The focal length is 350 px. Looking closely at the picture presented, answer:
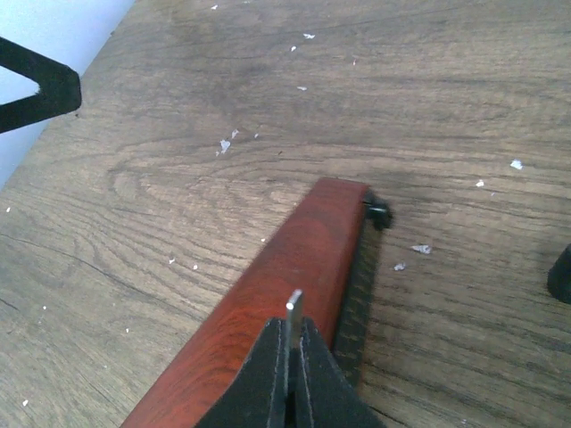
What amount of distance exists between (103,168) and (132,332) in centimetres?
20.6

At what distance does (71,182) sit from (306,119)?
29.1cm

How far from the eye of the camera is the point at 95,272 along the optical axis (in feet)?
1.04

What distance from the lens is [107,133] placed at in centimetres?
42.0

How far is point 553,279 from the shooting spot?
0.532 feet

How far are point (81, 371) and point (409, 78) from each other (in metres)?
0.34

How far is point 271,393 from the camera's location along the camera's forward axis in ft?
0.20

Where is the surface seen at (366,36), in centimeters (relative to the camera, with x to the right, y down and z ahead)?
(7.4, -15.9, 31.0)

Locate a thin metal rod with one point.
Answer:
(294, 303)

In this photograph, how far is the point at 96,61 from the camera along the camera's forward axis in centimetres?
53.3

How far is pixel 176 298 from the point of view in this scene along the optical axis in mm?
266

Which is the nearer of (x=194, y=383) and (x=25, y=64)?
(x=194, y=383)

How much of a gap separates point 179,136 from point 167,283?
6.16 inches

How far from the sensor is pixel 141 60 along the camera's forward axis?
1.545ft

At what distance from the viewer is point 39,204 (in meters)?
0.41

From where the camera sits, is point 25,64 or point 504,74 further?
point 504,74

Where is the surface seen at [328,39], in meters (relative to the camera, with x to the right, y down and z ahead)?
(0.043, -0.166, 0.329)

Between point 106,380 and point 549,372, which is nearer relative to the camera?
point 549,372
